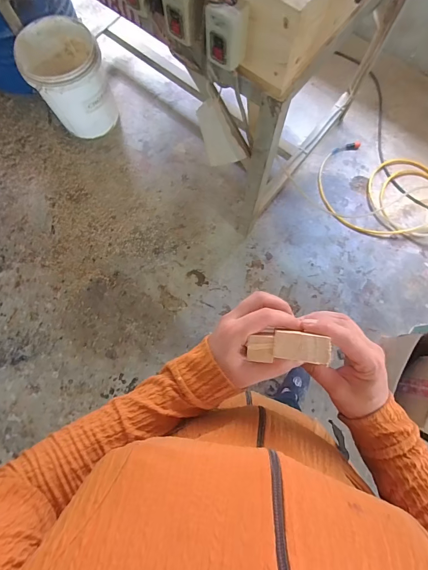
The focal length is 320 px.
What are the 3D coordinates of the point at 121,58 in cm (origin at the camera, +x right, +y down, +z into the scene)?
(-47.8, -117.2, 159.5)

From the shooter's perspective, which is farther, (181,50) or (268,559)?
(181,50)

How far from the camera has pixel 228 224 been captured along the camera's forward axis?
1470 millimetres

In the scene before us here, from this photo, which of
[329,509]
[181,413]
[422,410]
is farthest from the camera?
[422,410]

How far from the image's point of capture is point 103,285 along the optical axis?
1377 millimetres

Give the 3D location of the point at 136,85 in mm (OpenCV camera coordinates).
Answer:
(-398, -1035, 1603)

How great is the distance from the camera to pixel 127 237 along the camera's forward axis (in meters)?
1.427

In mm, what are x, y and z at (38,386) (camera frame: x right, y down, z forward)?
(-672, 389, 1268)

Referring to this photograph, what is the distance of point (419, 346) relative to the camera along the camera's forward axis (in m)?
1.043

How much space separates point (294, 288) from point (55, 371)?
1024 mm

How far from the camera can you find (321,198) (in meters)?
1.441

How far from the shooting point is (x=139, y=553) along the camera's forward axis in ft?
0.544

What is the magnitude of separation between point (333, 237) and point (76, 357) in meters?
1.209

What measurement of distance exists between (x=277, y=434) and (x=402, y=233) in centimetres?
138.8

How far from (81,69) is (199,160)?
58.7cm

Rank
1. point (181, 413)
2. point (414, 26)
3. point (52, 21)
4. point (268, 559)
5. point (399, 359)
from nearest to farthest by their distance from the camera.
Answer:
point (268, 559), point (181, 413), point (399, 359), point (52, 21), point (414, 26)

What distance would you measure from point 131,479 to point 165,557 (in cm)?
4.7

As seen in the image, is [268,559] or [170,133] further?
[170,133]

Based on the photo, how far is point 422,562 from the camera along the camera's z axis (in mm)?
189

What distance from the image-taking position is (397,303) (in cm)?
133.7

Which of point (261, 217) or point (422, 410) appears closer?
point (422, 410)

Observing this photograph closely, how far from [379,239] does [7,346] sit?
5.314 feet

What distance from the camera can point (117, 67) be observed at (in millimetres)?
1599
